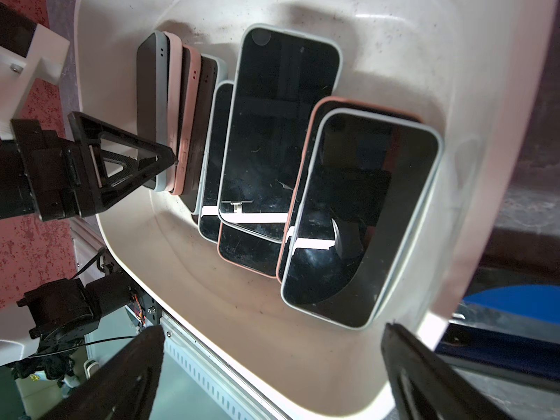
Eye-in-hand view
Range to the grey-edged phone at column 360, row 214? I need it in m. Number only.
0.169
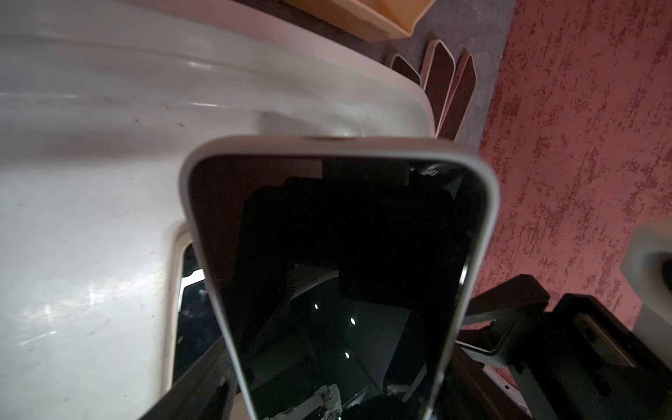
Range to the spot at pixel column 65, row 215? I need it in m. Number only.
0.119
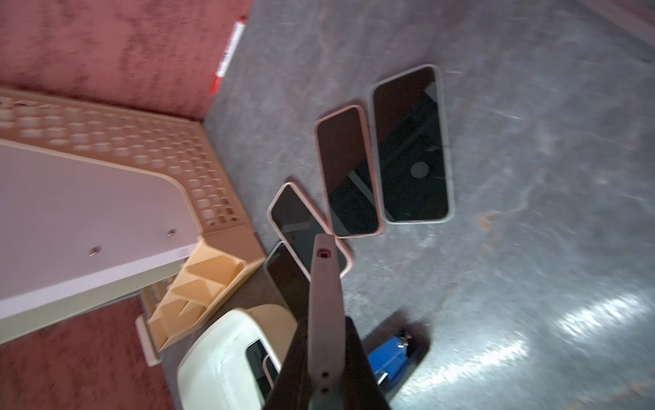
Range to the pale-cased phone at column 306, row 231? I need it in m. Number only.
0.337
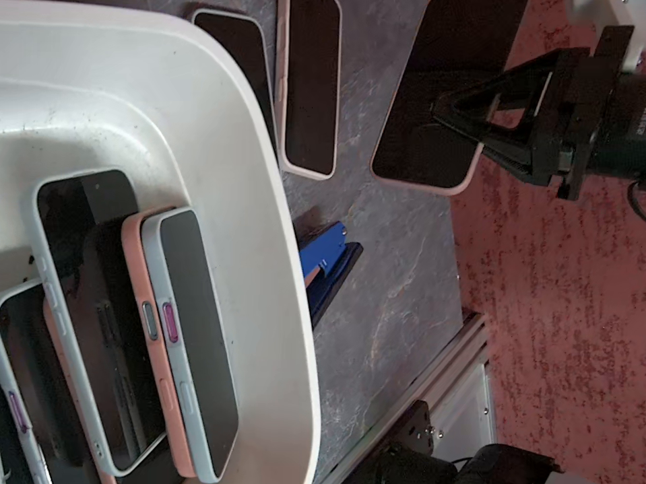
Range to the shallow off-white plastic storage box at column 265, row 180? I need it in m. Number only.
0.267
